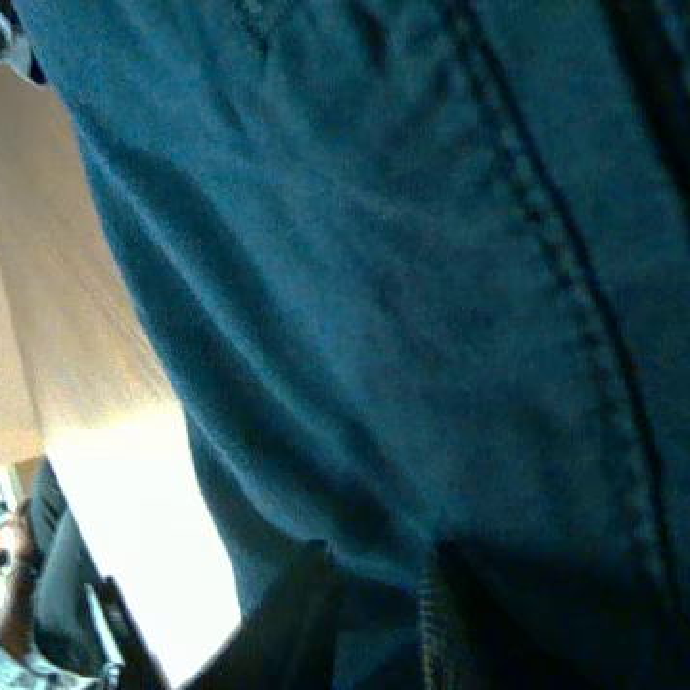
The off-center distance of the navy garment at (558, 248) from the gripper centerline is 2.0 centimeters right.
